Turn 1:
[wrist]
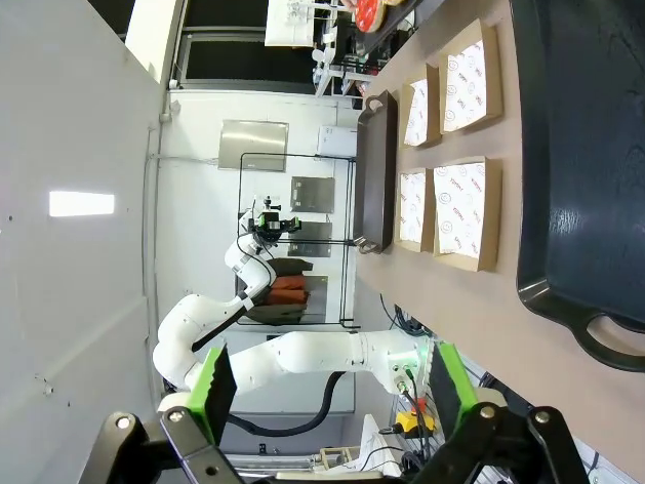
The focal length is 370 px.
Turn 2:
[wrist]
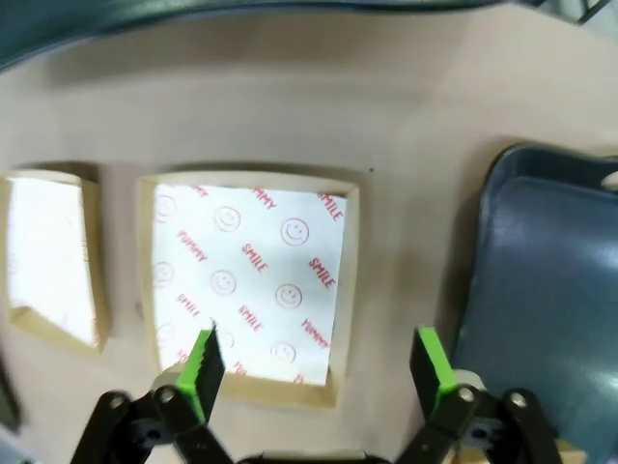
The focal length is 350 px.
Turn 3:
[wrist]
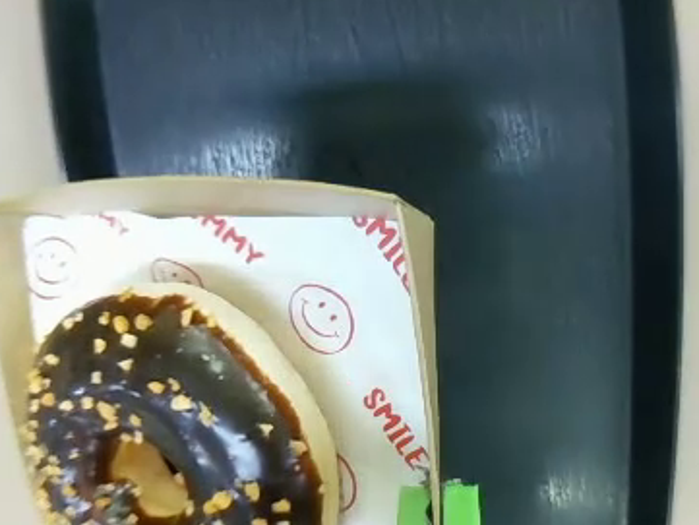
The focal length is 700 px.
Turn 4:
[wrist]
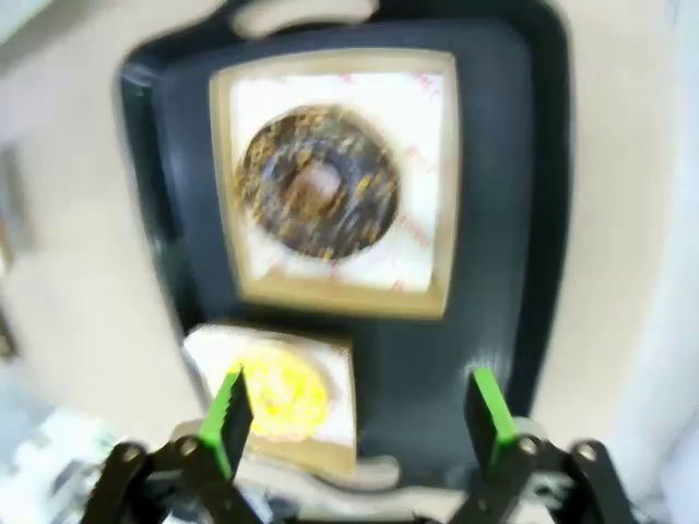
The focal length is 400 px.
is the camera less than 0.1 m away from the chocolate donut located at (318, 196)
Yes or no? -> no
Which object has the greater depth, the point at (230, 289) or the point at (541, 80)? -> point at (230, 289)
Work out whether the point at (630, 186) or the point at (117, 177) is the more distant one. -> point at (117, 177)
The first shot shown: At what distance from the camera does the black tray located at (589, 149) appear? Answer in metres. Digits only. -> 0.3
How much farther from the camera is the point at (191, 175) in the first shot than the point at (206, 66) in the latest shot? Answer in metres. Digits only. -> 4.2
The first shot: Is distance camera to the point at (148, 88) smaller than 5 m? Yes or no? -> yes
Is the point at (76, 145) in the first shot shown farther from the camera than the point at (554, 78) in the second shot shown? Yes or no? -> yes
